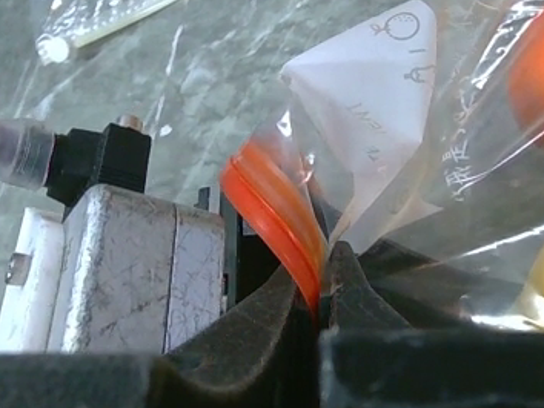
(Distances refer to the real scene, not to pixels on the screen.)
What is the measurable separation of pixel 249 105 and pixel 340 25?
0.208ft

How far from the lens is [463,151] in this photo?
8.10 inches

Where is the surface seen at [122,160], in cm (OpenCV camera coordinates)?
(-2.8, -0.9, 12.0)

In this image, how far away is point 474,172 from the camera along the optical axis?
0.669 feet

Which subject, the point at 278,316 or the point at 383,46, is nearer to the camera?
the point at 278,316

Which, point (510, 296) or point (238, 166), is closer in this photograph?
point (238, 166)

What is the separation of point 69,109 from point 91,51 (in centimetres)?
4.0

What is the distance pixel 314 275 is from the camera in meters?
0.11

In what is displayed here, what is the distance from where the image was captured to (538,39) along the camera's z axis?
0.625 feet

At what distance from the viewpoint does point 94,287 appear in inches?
4.01

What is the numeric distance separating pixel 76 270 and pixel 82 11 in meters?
0.32

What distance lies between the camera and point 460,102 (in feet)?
0.69

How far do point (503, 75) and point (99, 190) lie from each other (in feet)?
0.49

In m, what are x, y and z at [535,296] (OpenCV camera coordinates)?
(0.083, 0.029, 0.182)

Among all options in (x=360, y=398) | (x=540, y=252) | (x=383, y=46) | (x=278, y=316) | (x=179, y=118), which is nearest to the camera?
(x=360, y=398)

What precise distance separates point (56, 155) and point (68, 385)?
0.09m

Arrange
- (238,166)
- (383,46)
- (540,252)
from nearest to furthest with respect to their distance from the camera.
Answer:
(238,166) < (383,46) < (540,252)

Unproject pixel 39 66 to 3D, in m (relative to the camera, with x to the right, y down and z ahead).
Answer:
(-0.161, -0.096, 0.439)

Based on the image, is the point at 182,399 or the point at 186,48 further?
the point at 186,48

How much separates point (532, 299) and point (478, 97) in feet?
0.24

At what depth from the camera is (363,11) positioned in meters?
0.28

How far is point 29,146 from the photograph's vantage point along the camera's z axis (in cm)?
11.6

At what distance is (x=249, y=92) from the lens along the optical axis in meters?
0.32
